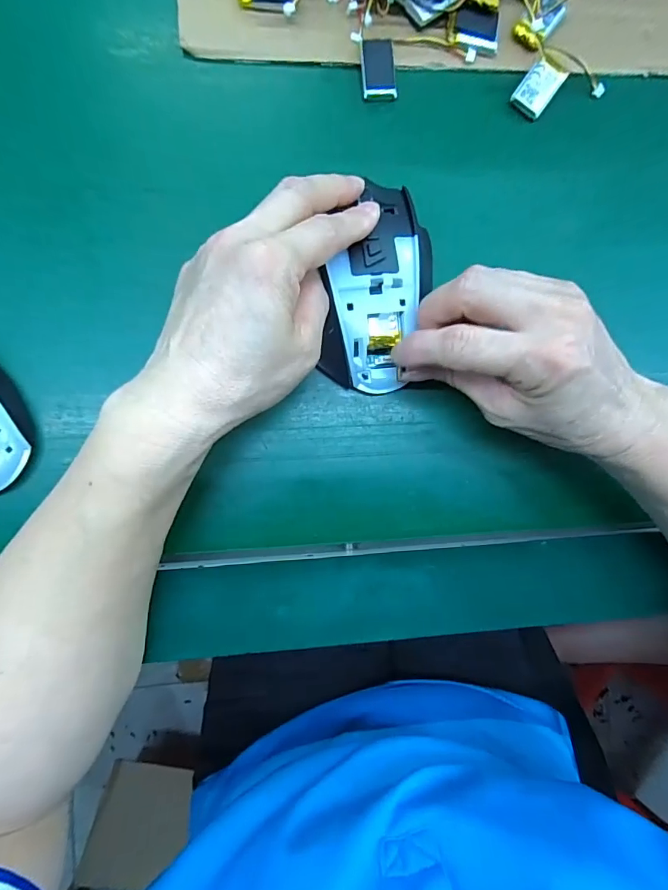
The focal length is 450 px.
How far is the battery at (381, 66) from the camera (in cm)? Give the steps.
Edges: (376, 39), (380, 99)
Actual size ≈ 3.5 cm
Size in pixels = √((380 − 376)² + (99 − 39)²) = 60 px
Depth = focal length × actual size / size in pixels = 450 × 3.5 / 60 = 26.2 cm
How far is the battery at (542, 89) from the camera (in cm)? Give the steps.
Edges: (553, 66), (520, 113)
Actual size ≈ 3.5 cm
Size in pixels = √((553 − 520)² + (113 − 66)²) = 57 px
Depth = focal length × actual size / size in pixels = 450 × 3.5 / 57 = 27.6 cm
